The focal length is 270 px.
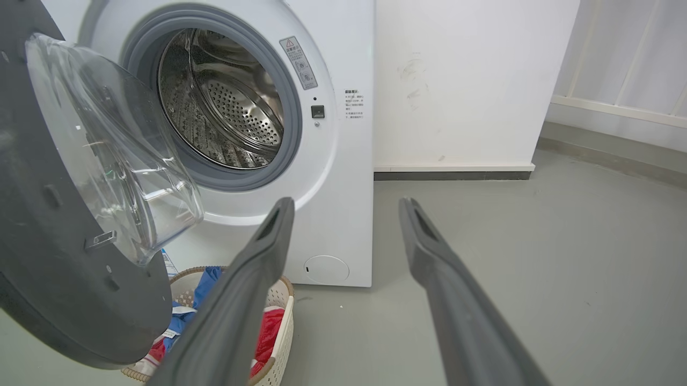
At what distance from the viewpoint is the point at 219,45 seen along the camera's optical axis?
74.2 cm

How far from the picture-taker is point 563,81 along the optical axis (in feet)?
4.067

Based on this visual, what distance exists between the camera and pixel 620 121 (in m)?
1.280

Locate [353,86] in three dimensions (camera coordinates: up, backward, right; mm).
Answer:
(164, -411, 20)

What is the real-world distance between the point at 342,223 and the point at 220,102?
59.7cm

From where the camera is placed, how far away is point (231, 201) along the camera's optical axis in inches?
23.06

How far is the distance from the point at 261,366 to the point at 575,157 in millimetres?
1582

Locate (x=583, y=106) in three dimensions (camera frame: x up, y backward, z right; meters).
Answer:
(0.423, -1.268, 1.205)

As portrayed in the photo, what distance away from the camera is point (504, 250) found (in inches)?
31.45

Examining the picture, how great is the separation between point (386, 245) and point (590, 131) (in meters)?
1.364

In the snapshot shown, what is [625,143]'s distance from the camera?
1.251 meters

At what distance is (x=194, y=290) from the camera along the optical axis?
57.7 centimetres

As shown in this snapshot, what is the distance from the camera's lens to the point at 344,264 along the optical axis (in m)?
0.641

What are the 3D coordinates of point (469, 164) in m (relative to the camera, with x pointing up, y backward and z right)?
(0.115, -1.098, 0.536)

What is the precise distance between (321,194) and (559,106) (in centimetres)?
149.6

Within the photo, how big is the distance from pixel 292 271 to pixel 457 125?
81.3 cm

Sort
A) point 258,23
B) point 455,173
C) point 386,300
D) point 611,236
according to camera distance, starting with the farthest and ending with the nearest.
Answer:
point 455,173
point 611,236
point 386,300
point 258,23

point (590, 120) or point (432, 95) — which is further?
point (590, 120)

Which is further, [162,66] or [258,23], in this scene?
[162,66]

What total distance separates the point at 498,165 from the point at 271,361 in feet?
3.518

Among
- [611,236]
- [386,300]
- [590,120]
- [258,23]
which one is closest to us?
[258,23]

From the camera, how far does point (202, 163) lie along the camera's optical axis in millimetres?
596

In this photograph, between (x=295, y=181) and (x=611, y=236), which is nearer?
(x=295, y=181)
